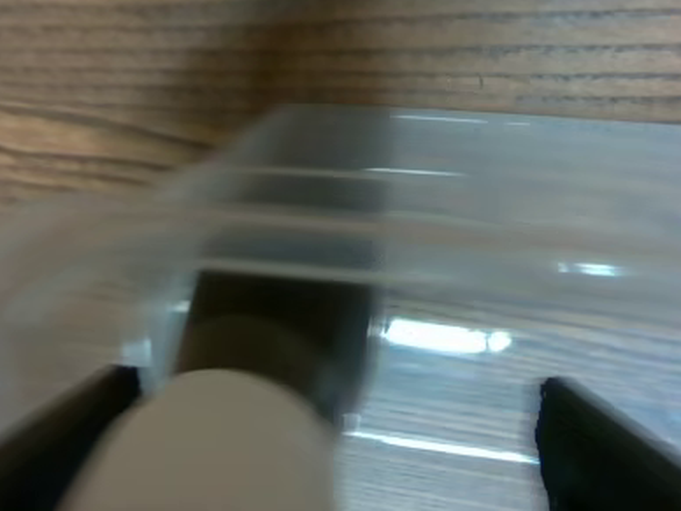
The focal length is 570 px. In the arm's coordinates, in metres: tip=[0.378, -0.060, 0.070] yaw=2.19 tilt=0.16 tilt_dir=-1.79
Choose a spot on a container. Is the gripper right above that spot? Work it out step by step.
Container: at (646, 259)
Spot straight below the gripper: (360, 228)
Error right in the picture ~ 0.080 m
Error up in the picture ~ -0.004 m
Picture right, in the arm's axes = (cos(yaw), sin(yaw)) = (cos(2.19), sin(2.19)) = (-0.580, 0.814)
Picture up, in the arm's axes = (-sin(yaw), cos(yaw)) = (-0.814, -0.580)
Move = error right * picture right + error up * picture up = 0.080 * (-0.580, 0.814) + (-0.004) * (-0.814, -0.580) = (-0.043, 0.067) m
Target = tip + move = (0.378, -0.060) + (-0.043, 0.067) = (0.335, 0.007) m
Distance to move = sqrt((-0.043)**2 + 0.067**2) = 0.080 m
Lined up (within 0.02 m)? 0.080 >= 0.02, so no
